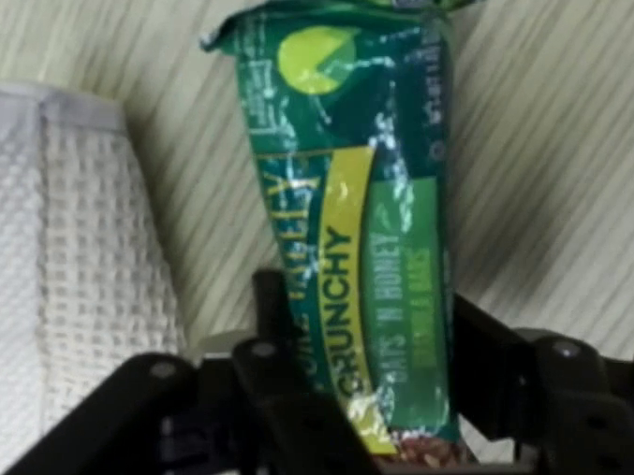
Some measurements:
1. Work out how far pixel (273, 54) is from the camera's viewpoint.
about 12.3 cm
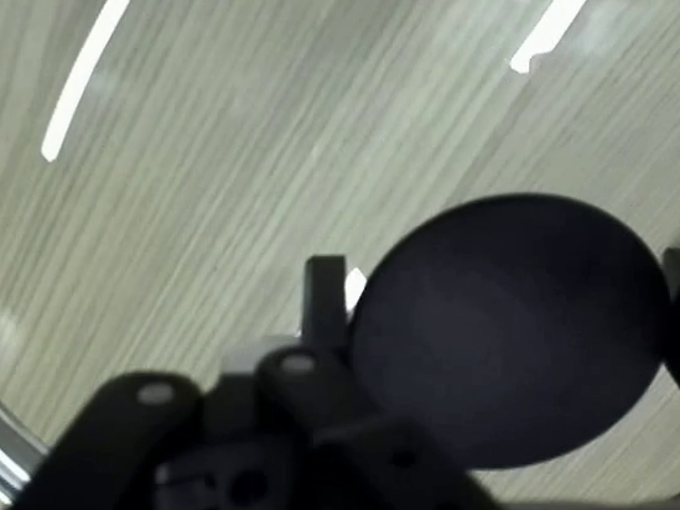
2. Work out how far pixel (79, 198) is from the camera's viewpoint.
about 29.5 cm
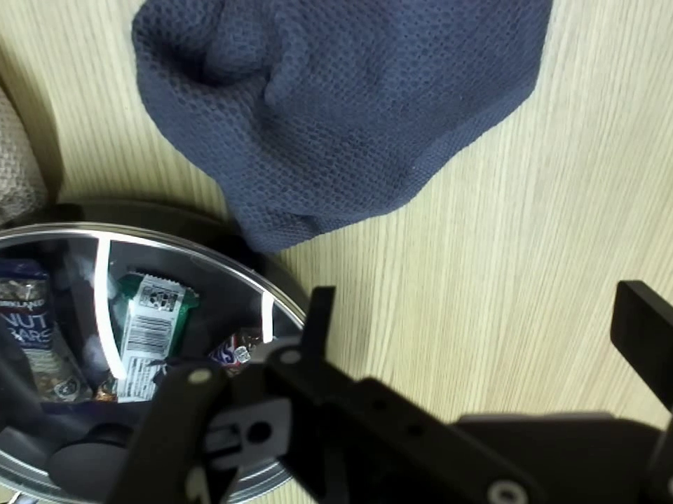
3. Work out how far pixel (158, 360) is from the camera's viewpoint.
about 38.8 cm
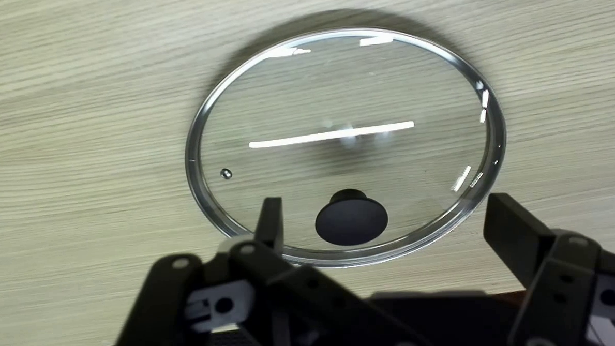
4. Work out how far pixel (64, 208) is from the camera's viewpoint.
about 38.0 cm
